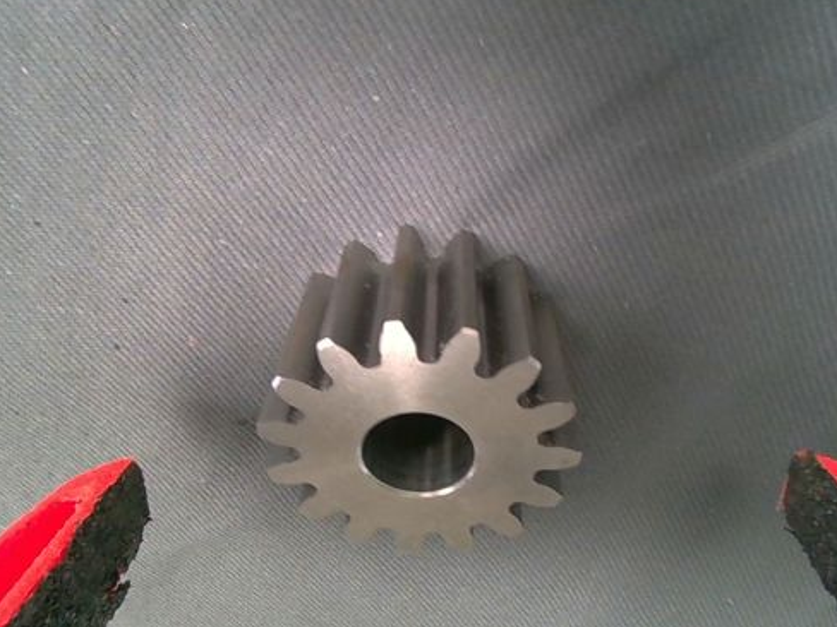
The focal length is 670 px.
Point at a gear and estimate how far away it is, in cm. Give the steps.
Location: (417, 400)
Edge pixels: (257, 428), (561, 358)
Span in the image = sqrt((561 - 257)^2 + (428 - 358)^2) = 312 px
True span: about 4.0 cm
Distance = focal length * true span / span in the image = 670 * 4.0 / 312 = 8.6 cm
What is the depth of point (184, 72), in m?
0.082
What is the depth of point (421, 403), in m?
0.080
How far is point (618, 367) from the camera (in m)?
0.105
